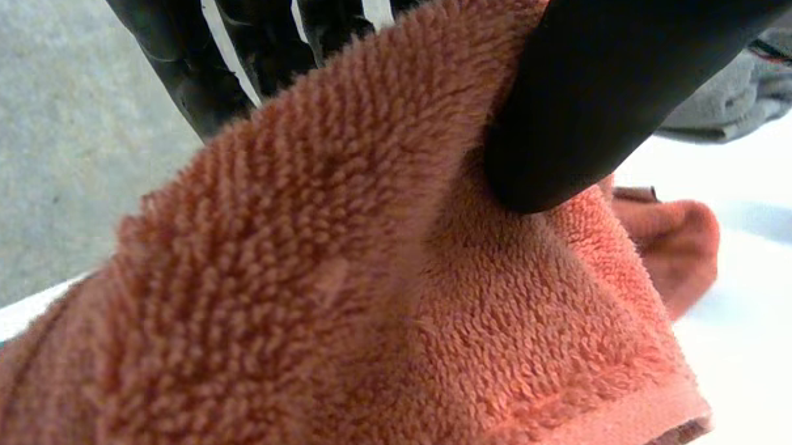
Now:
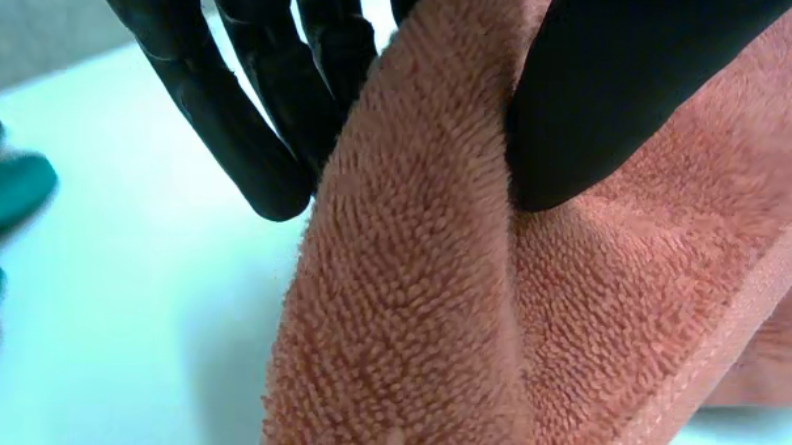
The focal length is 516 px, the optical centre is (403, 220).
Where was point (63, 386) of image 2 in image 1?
out of view
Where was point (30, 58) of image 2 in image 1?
[49, 268]
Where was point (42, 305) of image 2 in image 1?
out of view
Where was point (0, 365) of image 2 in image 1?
out of view
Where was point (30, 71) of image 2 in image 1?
[47, 278]
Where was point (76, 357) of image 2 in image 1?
out of view
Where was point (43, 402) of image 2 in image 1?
out of view
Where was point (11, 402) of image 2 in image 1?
out of view
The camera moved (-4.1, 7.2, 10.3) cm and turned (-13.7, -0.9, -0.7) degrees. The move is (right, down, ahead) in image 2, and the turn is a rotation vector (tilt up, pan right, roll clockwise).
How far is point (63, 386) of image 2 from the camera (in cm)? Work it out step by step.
Same point in image 1: out of view, so can't triangulate
Estimated depth ~ 22.1 cm
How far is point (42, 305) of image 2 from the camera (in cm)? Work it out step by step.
Same point in image 1: out of view, so can't triangulate
Estimated depth ~ 25.7 cm
